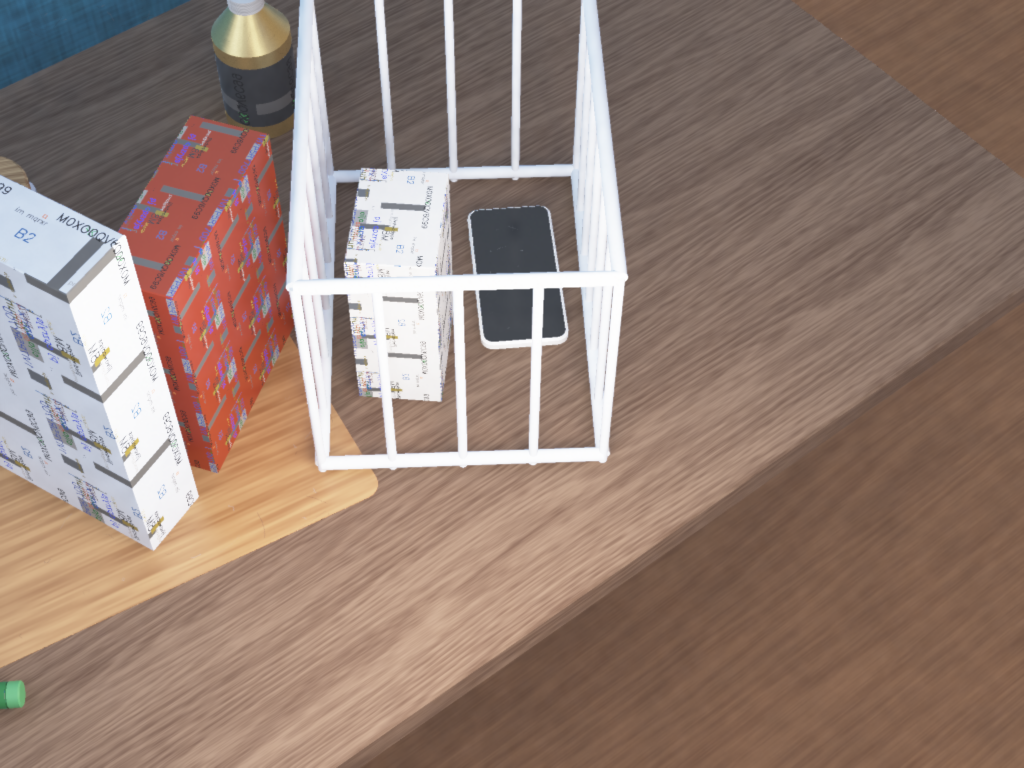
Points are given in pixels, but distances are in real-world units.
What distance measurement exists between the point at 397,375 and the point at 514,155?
25.0 cm

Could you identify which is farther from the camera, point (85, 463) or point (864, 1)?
point (864, 1)

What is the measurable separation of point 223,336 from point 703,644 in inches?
35.55

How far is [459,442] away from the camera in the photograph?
1191 millimetres

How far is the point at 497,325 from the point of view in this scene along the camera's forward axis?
4.220ft

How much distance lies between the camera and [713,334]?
129.4 centimetres

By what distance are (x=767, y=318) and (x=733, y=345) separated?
41mm

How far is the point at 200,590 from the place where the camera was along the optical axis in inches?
45.42

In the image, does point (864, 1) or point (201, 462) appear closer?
point (201, 462)

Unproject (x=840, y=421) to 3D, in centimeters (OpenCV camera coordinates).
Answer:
(25.6, 2.9, 125.8)

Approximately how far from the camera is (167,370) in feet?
3.661

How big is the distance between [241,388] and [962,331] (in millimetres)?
576

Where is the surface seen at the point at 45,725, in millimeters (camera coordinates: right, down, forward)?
(-316, 231, 1092)

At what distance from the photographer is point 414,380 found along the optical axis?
4.040 ft

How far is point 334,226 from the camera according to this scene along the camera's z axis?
4.418 ft

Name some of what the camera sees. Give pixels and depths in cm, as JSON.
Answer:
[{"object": "bottle", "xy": [255, 66], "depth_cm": 135.0}]

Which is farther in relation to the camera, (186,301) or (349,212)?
(349,212)

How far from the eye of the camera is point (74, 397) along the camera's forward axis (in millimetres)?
1040
